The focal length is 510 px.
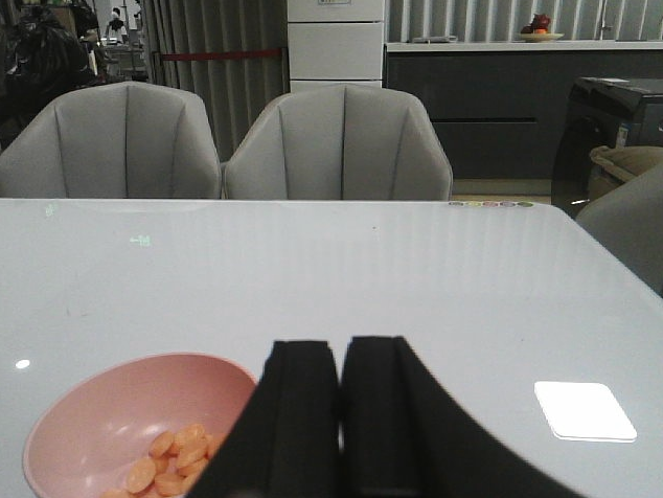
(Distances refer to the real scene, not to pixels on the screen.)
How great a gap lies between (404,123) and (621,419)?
813 mm

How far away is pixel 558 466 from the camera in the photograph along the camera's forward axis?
0.351 meters

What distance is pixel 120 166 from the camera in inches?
47.20

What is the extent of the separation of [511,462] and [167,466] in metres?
0.315

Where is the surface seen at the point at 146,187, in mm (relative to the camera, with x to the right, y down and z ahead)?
(-428, -142, 1191)

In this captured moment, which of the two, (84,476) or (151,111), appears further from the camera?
(151,111)

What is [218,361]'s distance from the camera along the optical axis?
363mm

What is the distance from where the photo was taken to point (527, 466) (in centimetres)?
7.1

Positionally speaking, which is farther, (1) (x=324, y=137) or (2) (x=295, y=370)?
(1) (x=324, y=137)

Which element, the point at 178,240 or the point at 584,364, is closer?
the point at 584,364

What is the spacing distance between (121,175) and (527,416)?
1.071 m

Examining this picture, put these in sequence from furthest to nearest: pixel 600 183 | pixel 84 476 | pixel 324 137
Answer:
pixel 600 183
pixel 324 137
pixel 84 476

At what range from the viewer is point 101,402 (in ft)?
1.134

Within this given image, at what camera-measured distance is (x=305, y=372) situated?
0.331 ft

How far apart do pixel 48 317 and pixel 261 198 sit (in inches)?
24.71

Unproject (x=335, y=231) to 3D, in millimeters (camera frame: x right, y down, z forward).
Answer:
(5, -25, 752)

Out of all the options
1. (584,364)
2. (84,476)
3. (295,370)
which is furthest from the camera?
(584,364)

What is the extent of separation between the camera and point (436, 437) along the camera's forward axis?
78 millimetres

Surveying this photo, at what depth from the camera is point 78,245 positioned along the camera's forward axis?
0.713 metres

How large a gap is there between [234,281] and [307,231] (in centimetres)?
18.0

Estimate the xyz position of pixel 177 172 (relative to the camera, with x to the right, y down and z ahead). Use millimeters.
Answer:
(-343, -171, 1142)

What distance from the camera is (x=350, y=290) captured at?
58.3 cm

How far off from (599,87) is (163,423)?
1.961 m
